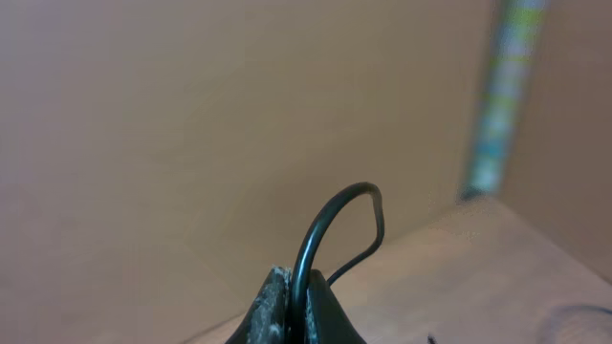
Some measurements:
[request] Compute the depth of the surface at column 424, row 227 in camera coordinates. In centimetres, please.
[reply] 61.5 centimetres.
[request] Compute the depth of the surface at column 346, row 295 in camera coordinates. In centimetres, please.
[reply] 55.3 centimetres.
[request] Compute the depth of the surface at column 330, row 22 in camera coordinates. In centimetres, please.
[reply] 33.1 centimetres.
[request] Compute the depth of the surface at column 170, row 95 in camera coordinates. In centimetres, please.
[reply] 31.2 centimetres.
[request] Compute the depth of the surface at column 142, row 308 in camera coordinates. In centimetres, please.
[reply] 46.4 centimetres.
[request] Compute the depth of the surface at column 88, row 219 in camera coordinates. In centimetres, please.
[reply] 35.3 centimetres.
